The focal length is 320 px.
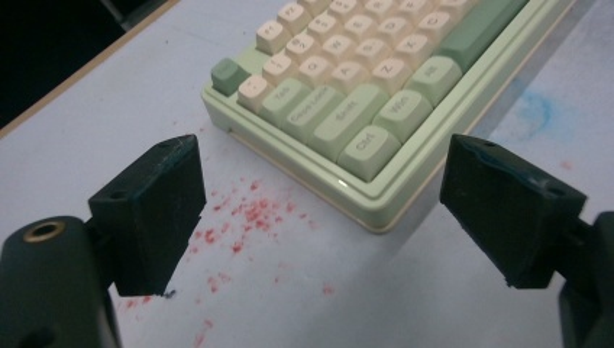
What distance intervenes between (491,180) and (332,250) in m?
0.08

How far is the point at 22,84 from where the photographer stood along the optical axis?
1.39 meters

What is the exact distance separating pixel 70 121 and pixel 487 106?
1.156 feet

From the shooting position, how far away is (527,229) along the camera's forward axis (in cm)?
7.1

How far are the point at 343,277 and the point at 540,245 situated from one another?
0.253ft

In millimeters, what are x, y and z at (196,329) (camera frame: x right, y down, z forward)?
(-50, 69, 140)

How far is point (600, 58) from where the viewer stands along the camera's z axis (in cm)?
14.8

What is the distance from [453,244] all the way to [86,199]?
0.24m

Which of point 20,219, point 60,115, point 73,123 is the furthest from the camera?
point 60,115

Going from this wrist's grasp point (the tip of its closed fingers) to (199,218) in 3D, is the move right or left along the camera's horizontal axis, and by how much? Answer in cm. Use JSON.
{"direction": "left", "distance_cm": 3.9}

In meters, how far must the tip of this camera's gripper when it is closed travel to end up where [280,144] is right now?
0.05

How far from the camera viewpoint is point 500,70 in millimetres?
142

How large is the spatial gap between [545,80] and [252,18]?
0.797 feet

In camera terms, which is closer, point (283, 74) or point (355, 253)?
point (355, 253)

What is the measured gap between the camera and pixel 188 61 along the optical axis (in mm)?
290

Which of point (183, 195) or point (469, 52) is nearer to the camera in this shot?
point (183, 195)

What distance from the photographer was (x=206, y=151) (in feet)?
0.68

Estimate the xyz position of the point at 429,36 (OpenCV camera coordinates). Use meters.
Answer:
(0.061, -0.068, 0.155)

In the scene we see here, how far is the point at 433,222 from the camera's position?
5.19 inches

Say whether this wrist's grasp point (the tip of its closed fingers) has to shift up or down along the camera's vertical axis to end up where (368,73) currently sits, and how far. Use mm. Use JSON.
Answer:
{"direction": "up", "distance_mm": 46}

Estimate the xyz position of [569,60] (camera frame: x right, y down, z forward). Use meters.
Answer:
(0.128, -0.056, 0.153)

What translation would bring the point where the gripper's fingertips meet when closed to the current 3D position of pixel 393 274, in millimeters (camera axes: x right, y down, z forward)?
(30, 45, 18)

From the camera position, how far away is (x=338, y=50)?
0.17 m

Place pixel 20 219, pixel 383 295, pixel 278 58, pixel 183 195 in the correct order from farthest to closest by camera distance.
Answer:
pixel 20 219
pixel 278 58
pixel 383 295
pixel 183 195

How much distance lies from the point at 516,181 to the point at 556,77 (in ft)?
0.38

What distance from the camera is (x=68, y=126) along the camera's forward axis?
297 millimetres

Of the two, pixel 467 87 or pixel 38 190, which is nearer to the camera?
pixel 467 87
